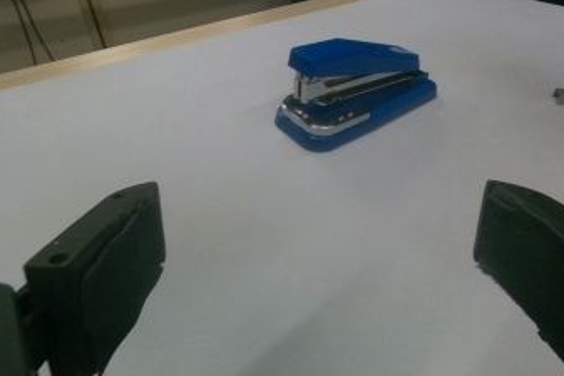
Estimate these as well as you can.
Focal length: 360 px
the blue stapler longest dimension: 10.9cm
grip width for the blue stapler: 6.9cm
